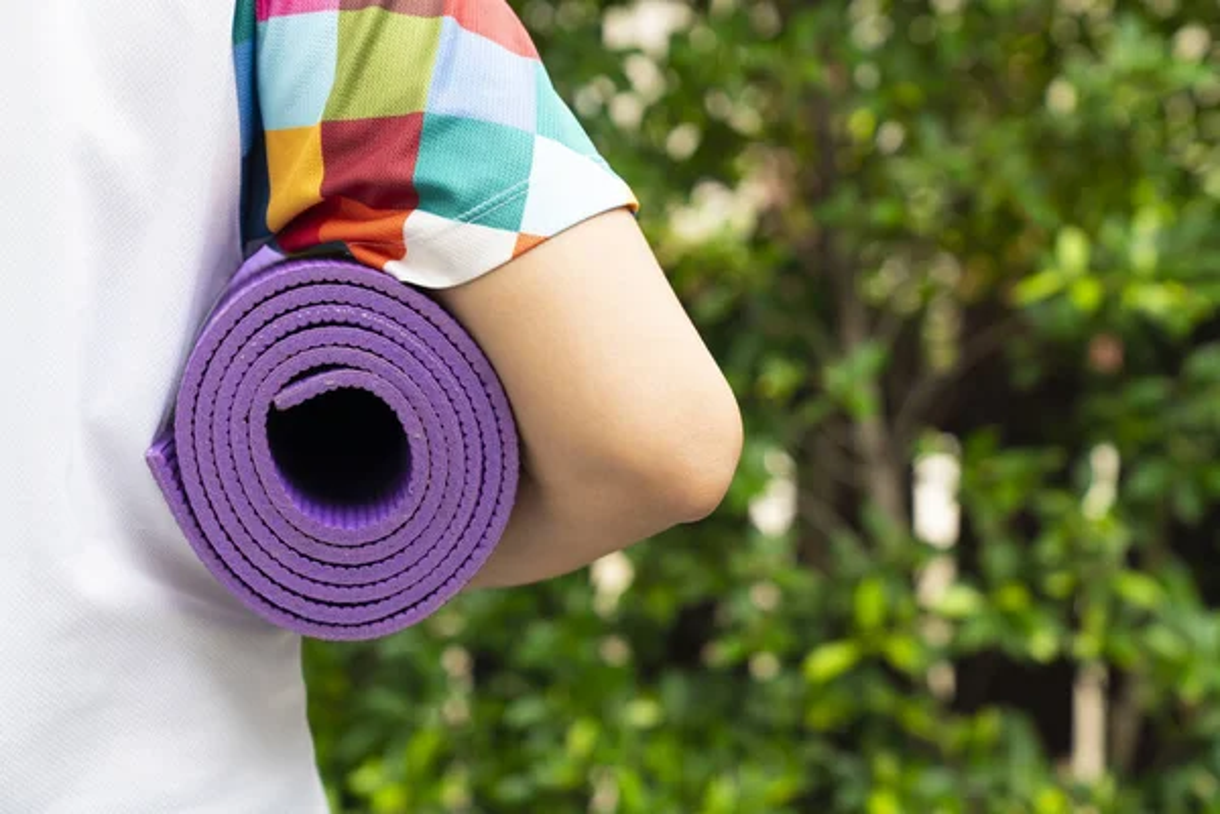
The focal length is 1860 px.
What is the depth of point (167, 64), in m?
0.546
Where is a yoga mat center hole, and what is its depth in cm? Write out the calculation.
Pixel: (340, 450)
Edge pixels: (267, 436), (409, 464)
Size in pixels = sqrt((409 - 267)**2 + (464 - 436)**2) = 145 px
True size ~ 4.9 cm
Depth = focal length * true size / size in pixels = 1860 * 4.9 / 145 = 62.9 cm
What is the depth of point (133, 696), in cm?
57.6
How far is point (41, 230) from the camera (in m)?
0.547
